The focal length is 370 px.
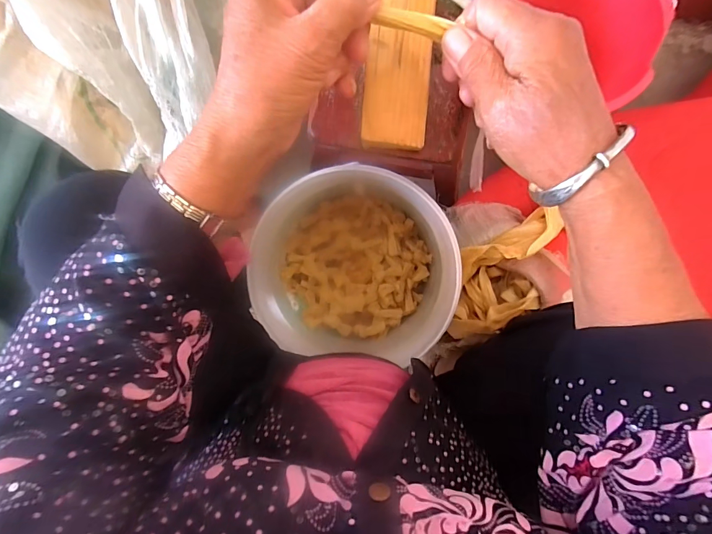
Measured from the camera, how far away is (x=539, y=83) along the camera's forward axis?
0.179 m

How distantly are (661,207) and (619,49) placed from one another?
0.233 meters

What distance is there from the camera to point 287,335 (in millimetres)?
494

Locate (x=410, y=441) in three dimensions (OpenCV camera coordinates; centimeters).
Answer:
(4.1, 13.2, 28.0)

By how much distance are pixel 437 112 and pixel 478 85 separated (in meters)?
0.078

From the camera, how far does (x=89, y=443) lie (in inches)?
7.66

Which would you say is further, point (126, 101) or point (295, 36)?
point (126, 101)

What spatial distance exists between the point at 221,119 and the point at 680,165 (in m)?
0.623

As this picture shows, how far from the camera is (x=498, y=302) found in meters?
0.521

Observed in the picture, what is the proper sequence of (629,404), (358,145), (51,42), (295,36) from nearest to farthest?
(295,36), (629,404), (358,145), (51,42)

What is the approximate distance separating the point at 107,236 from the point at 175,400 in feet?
0.356

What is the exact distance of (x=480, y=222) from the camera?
1.667 feet

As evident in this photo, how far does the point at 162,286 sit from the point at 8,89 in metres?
0.399

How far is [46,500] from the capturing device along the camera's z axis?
0.550 feet

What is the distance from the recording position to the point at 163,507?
201 millimetres

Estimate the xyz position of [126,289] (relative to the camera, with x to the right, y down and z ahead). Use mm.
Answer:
(-128, 13, 206)

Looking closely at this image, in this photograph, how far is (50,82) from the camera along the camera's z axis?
41.8cm

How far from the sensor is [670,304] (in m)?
0.195

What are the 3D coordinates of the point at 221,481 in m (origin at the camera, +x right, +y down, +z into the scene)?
(-0.081, 0.128, 0.222)

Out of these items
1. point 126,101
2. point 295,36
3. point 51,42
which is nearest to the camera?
point 295,36

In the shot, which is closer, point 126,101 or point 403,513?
point 403,513

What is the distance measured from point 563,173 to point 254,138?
16.3 centimetres

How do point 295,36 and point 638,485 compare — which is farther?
point 638,485
